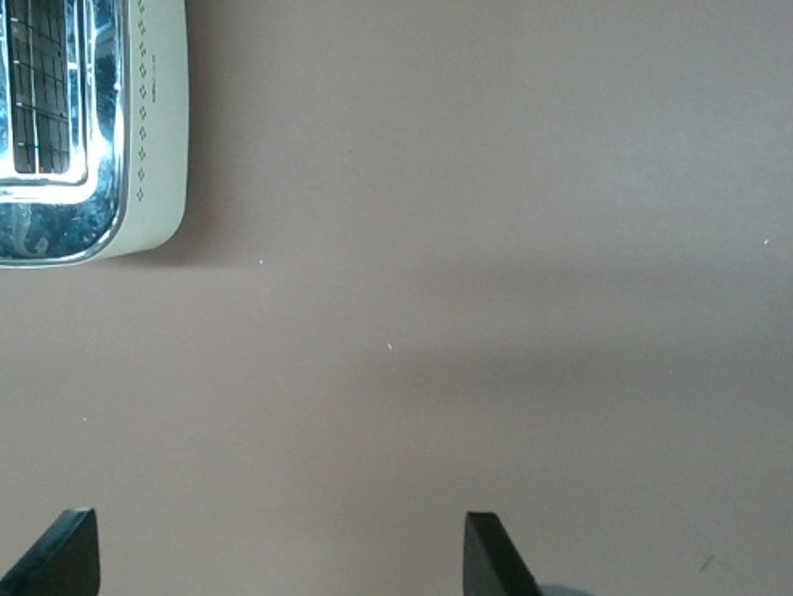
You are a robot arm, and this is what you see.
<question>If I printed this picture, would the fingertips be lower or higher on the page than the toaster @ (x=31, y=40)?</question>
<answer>Lower</answer>
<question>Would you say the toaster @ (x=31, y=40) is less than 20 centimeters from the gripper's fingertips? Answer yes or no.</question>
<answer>No</answer>
